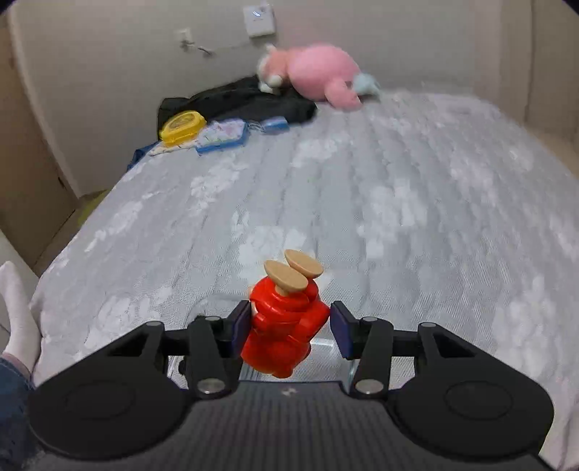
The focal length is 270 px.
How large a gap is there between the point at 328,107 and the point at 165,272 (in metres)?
0.763

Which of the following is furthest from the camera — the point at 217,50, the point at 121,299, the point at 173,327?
the point at 217,50

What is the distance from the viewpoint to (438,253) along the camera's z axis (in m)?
0.361

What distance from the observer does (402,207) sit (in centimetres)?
44.2

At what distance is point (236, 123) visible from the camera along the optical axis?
72.8 cm

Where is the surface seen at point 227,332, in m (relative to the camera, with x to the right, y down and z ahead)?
(-0.023, 0.033, 0.096)

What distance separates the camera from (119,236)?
50.8 centimetres

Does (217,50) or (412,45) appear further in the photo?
(217,50)

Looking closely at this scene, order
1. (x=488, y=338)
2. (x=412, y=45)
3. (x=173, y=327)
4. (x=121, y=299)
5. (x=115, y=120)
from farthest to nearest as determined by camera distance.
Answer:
(x=115, y=120) → (x=412, y=45) → (x=121, y=299) → (x=173, y=327) → (x=488, y=338)

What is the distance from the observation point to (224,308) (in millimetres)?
354

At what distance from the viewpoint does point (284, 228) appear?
1.467 feet

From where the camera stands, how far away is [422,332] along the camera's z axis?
0.261 ft

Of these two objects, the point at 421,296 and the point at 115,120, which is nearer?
the point at 421,296

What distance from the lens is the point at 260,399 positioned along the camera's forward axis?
0.053 meters

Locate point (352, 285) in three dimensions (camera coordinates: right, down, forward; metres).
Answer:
(0.083, 0.054, 0.350)

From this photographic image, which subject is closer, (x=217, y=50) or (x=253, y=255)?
(x=253, y=255)

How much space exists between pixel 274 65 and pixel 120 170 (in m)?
1.378

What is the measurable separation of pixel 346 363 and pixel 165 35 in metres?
1.551

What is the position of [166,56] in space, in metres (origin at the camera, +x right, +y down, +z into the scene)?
(-0.644, -0.982, 1.049)

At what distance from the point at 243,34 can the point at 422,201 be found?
44.37 inches

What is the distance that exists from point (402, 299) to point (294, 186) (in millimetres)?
309

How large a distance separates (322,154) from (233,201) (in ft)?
0.799

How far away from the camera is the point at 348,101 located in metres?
0.795
